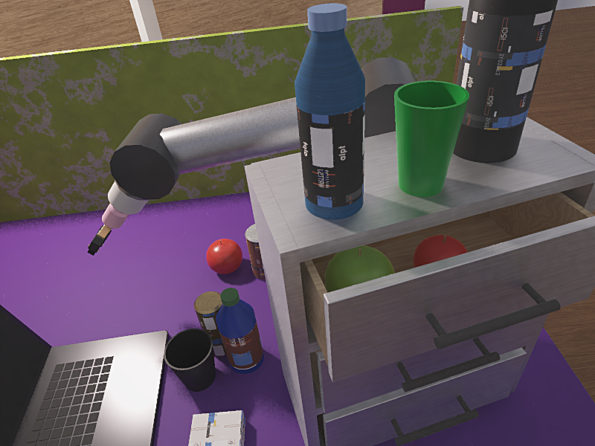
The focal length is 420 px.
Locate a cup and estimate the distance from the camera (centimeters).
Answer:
(190,354), 79.4 centimeters

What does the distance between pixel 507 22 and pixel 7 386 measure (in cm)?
90.3

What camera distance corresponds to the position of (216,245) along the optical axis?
96.6 cm

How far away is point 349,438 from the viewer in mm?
614

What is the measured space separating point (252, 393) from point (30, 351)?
0.43 m

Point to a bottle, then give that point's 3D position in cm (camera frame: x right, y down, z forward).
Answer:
[331, 117], at (2.8, -8.6, 34.6)

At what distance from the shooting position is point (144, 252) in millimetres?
1087

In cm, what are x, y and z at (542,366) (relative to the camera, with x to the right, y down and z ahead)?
(43.4, 25.4, 75.2)

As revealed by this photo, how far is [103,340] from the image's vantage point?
0.86 meters

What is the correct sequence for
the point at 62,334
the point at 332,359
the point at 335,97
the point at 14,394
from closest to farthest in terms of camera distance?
the point at 335,97
the point at 332,359
the point at 14,394
the point at 62,334

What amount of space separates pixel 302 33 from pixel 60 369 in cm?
88.7

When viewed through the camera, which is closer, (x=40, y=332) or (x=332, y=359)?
(x=332, y=359)

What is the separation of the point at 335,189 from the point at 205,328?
485 mm

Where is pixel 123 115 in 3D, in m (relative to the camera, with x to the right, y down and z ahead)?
(-0.444, -0.275, 1.086)

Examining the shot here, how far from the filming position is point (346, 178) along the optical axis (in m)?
0.39

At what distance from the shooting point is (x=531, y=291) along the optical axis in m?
0.42

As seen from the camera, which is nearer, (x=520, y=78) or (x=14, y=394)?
(x=520, y=78)

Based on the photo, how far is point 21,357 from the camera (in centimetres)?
78.1

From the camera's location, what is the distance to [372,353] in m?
0.42
